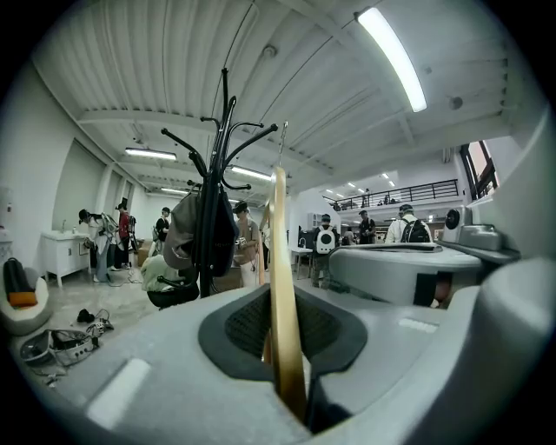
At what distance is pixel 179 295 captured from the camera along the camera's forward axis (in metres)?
1.171

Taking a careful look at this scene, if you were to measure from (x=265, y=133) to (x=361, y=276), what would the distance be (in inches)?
16.74

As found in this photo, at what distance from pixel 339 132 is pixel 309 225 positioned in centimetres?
317.8

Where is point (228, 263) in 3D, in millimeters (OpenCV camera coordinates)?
(-161, 136, 401)

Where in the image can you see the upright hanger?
(281, 253)

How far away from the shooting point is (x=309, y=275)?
3.634 meters

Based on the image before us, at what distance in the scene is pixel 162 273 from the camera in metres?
1.194

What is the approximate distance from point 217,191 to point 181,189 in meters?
5.109

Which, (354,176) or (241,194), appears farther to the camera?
(241,194)

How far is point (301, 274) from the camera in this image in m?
3.880

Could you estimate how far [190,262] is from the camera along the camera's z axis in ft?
1.229

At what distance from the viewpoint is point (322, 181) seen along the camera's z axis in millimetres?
3585

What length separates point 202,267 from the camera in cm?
34.8

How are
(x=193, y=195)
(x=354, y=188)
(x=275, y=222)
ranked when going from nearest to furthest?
(x=275, y=222)
(x=193, y=195)
(x=354, y=188)

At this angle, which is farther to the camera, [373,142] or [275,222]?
[373,142]

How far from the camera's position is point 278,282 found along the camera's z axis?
0.095m

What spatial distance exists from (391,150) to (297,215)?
323.1cm

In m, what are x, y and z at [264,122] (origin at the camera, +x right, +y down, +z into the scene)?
(-0.230, -1.656, 1.863)
